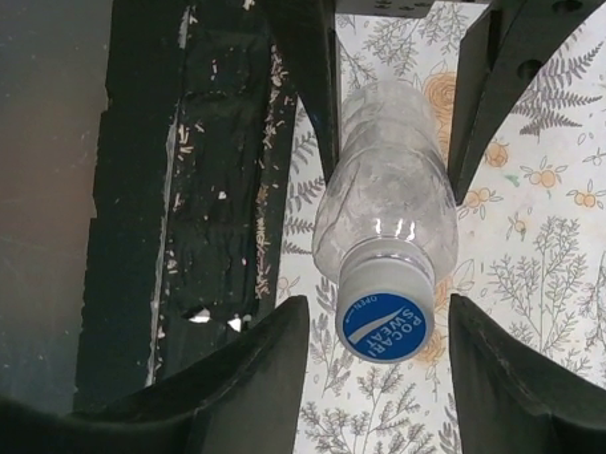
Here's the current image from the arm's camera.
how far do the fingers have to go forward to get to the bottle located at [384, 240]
1.1 inches
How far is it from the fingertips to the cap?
0.1 inches
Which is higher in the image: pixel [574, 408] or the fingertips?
the fingertips
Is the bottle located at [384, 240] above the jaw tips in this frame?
yes
